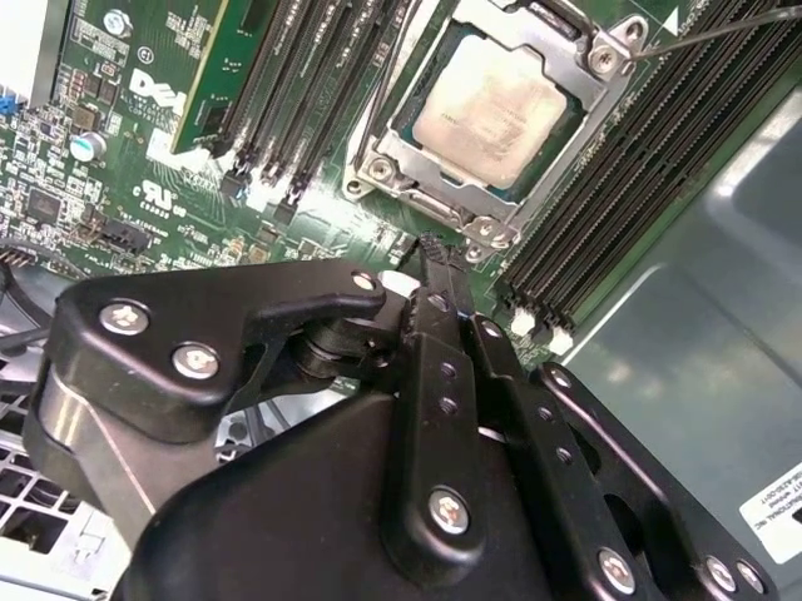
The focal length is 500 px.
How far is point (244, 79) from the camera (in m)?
0.163
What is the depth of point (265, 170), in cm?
17.8
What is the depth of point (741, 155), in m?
0.185
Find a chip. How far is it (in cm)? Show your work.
Position in the image: (491, 112)
Edge pixels: (450, 174), (529, 50)
Size in the image = sqrt((529 - 450)^2 + (174 - 50)^2) = 147 px
Physical size: about 4.8 cm
Distance = focal length * physical size / size in the image = 500 * 4.8 / 147 = 16.3 cm
